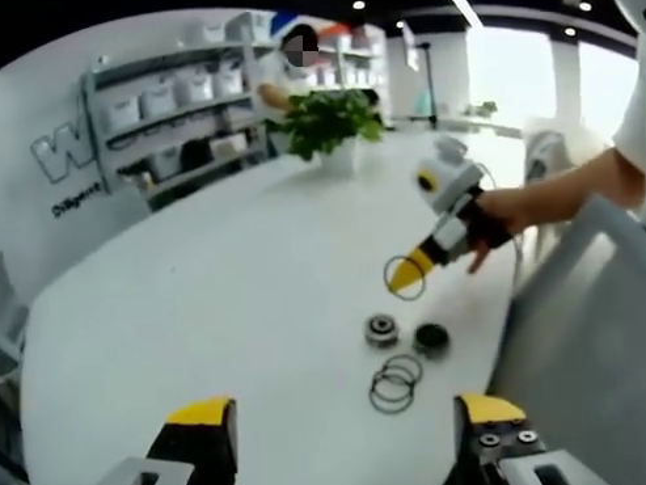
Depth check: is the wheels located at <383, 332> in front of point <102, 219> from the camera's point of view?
Yes

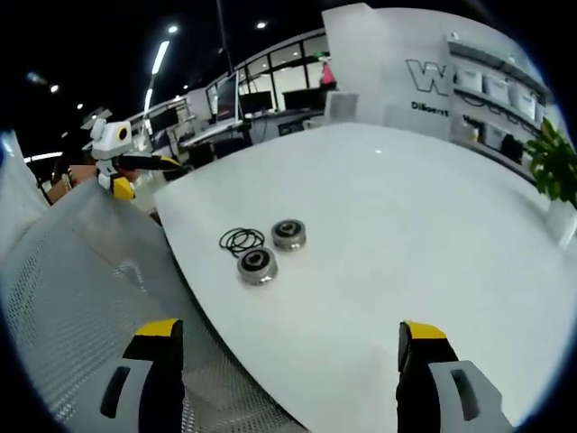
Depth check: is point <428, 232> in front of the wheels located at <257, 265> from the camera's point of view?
No

